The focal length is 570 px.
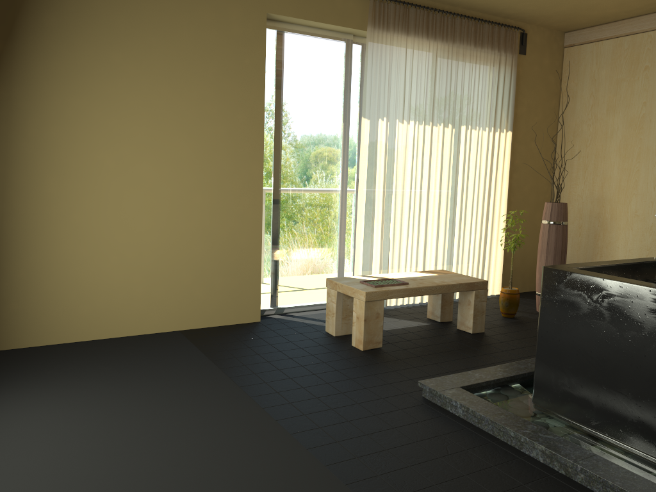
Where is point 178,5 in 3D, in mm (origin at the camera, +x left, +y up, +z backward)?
(1010, 1565, -3834)

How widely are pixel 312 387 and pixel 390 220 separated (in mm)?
2115

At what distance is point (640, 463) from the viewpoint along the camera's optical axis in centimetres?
236

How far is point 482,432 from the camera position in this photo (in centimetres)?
263

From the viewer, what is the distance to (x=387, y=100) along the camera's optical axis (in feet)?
15.5

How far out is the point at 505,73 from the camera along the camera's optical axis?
211 inches

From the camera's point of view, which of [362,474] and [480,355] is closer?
[362,474]

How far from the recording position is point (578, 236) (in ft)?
18.7

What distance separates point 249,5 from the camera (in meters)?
4.08

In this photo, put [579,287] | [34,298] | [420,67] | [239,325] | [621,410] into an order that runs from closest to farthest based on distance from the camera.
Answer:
[621,410]
[579,287]
[34,298]
[239,325]
[420,67]

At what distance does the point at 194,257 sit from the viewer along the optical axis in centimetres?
409

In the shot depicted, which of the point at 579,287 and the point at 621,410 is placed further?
the point at 579,287

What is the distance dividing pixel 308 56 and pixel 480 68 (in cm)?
168

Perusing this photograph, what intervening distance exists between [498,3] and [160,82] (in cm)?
296

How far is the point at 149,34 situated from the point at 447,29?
2.58 meters

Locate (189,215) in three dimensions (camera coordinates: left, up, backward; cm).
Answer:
(98, 15, -404)

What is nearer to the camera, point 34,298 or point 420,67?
point 34,298

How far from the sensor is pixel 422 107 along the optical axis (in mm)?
4909

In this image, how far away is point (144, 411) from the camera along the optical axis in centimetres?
273

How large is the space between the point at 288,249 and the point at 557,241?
2309 millimetres

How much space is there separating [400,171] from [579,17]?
2.26m

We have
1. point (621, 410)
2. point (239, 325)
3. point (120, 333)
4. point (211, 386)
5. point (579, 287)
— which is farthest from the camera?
point (239, 325)

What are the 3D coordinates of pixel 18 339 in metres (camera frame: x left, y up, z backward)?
(1.95, -0.65, -3.58)
